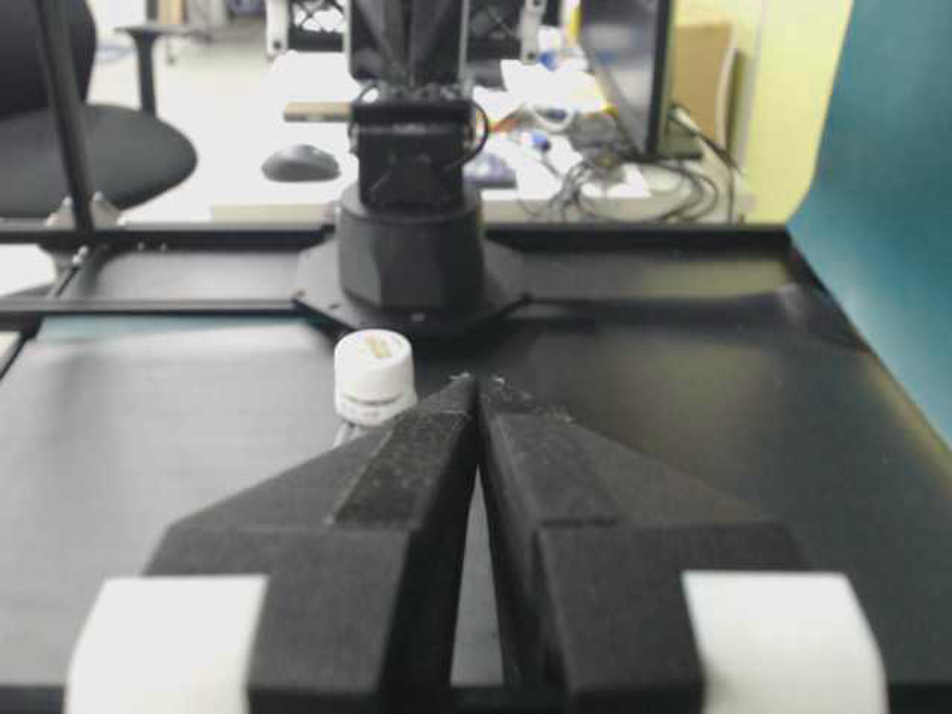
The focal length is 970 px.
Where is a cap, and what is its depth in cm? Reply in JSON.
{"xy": [374, 377], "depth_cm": 36.8}
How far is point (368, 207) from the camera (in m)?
0.766
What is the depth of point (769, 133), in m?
2.126
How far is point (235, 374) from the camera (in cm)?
74.5
